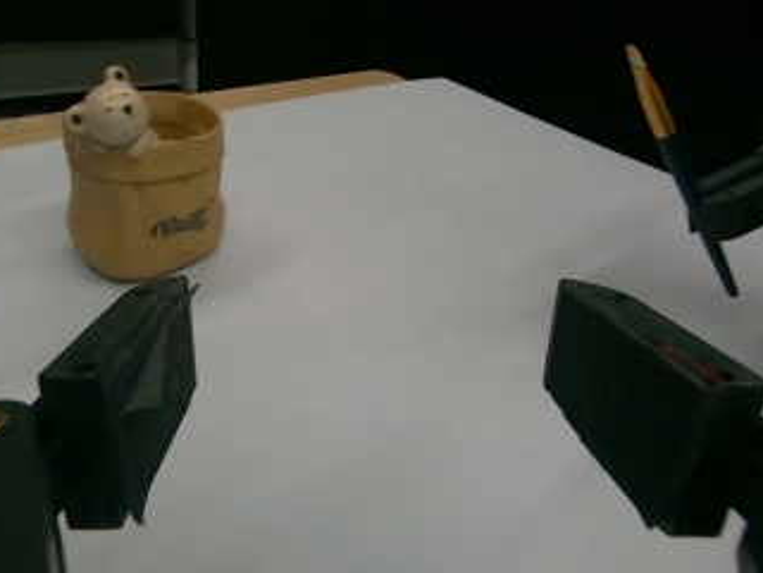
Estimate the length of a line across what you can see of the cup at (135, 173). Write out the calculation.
Physical size: about 7.3 cm
Edges: (70, 173), (220, 173)
Size in pixels = 220 - 70 = 150 px
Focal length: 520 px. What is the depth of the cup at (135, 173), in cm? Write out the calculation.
Distance = focal length * physical size / size in pixels = 520 * 7.3 / 150 = 25.3 cm
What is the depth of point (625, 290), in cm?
34.4
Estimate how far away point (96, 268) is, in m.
0.27
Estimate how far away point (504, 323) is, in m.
0.30
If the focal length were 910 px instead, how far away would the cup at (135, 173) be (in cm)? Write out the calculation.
Distance = focal length * physical size / size in pixels = 910 * 7.3 / 150 = 44.3 cm
